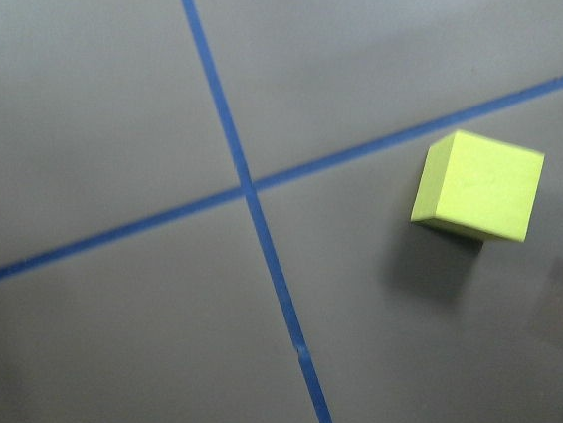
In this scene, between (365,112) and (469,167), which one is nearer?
(469,167)

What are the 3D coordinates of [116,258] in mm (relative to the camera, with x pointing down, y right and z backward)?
(33, -118, -329)

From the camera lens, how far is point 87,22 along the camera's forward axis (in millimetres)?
340

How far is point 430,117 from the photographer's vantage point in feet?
1.121

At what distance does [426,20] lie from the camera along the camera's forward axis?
1.140 feet

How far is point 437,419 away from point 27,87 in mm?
379

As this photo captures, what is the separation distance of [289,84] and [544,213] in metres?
0.208

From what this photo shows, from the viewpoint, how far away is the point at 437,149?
1.048ft

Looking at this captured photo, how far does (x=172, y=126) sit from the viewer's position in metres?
0.336

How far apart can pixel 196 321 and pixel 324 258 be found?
10.2 cm

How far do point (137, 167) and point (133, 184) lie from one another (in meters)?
0.013

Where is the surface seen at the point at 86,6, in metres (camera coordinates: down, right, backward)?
(-0.154, -0.146, -0.341)

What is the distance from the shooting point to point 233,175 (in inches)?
13.20

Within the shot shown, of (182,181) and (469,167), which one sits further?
(182,181)

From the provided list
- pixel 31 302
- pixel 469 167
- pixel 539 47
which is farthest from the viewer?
pixel 539 47

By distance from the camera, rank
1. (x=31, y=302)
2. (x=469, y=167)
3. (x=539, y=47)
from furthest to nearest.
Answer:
(x=539, y=47), (x=31, y=302), (x=469, y=167)

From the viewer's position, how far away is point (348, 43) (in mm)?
345

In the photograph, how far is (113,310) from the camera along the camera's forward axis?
326 mm

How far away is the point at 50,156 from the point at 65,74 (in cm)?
6.2

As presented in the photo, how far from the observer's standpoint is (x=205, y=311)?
32.8 cm

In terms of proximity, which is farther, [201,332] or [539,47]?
[539,47]

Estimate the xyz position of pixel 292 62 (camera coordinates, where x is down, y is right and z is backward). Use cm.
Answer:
(-11.1, 0.8, -34.2)

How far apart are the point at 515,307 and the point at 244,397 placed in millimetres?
203
